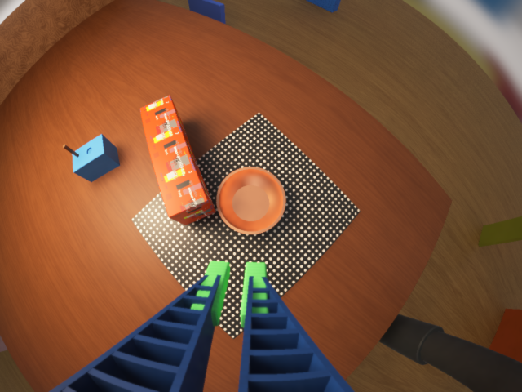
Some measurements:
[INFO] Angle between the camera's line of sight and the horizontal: 75°
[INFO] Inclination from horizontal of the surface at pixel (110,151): 90°
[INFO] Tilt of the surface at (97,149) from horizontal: 0°
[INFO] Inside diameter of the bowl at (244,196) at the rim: 9 cm
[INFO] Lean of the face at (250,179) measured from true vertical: 44°
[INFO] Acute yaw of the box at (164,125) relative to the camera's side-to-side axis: 65°
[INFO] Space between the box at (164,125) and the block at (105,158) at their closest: 9 cm
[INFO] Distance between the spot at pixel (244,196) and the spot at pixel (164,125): 17 cm
